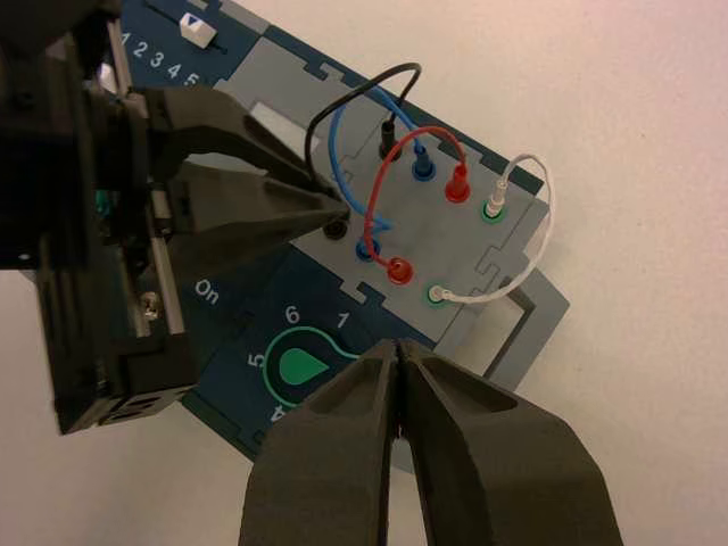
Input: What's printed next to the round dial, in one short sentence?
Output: There are white numbers printed around the dial.
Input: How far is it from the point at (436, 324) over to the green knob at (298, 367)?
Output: about 76 mm
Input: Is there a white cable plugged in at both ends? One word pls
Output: Yes
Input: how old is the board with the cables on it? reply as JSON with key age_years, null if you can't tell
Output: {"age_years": null}
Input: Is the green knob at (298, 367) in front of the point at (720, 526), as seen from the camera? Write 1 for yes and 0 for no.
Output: 1
